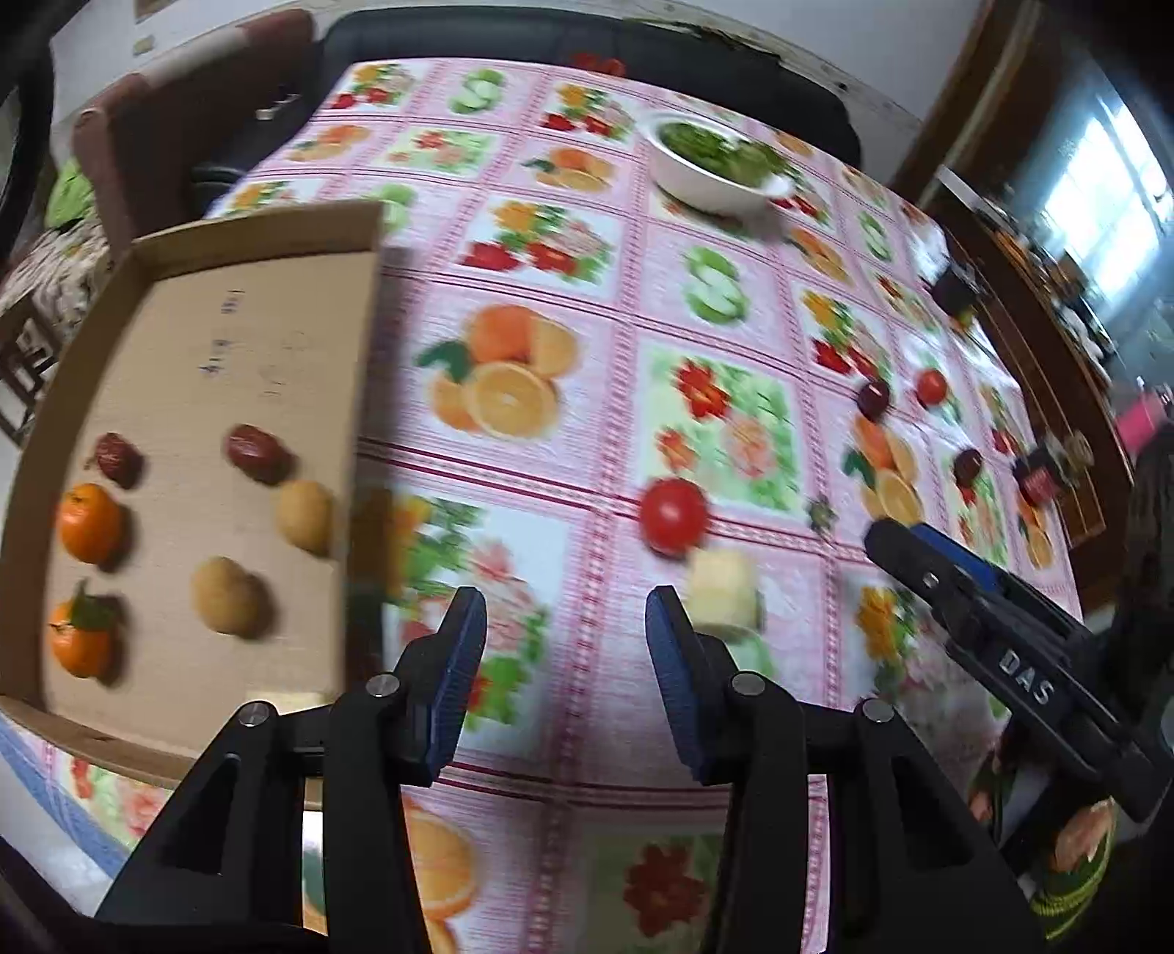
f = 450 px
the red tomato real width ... 1 inch.
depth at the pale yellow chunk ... 6 inches.
